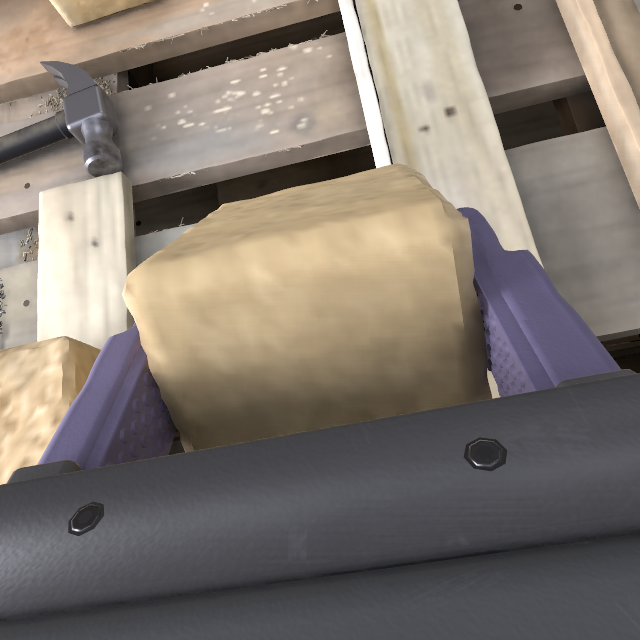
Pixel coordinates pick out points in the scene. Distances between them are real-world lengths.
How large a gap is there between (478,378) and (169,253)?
74 millimetres

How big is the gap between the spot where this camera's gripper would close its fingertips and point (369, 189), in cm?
3.0

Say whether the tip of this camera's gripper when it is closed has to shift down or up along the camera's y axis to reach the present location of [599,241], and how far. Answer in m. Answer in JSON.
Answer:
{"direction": "up", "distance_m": 0.038}

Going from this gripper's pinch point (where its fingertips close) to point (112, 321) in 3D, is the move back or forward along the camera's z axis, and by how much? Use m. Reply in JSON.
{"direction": "forward", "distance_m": 0.216}

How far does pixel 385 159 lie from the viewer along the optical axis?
0.358 metres

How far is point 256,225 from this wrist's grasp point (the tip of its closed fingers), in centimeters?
3.2

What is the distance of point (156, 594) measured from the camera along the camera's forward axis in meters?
0.055

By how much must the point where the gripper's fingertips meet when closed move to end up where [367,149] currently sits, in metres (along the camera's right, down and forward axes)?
(0.051, -0.165, 0.379)

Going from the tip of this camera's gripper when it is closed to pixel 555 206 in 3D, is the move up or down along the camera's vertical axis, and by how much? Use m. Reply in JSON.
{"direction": "up", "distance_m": 0.064}

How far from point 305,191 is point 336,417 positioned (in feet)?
0.263

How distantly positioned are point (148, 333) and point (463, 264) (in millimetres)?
67

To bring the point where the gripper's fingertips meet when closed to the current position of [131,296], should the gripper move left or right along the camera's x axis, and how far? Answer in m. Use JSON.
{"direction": "left", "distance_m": 0.039}

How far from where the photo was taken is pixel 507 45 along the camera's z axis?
39.4cm

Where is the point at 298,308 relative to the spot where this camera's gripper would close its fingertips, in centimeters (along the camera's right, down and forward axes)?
(-0.3, 1.3, -4.8)

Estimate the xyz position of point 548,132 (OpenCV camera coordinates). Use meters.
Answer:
(0.238, -0.195, 0.525)

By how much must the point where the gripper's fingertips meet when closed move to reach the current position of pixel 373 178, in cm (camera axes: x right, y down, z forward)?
(1.7, -2.9, 0.3)

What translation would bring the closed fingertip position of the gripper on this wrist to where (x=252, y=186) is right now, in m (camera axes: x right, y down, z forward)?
(-0.072, -0.129, 0.390)

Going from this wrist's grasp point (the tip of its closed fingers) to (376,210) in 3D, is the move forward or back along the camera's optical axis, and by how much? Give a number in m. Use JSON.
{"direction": "back", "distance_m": 0.047}

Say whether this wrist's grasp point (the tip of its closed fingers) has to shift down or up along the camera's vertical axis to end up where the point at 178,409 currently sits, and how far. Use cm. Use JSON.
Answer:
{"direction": "down", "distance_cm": 3.5}

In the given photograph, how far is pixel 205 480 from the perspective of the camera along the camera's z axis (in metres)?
0.065
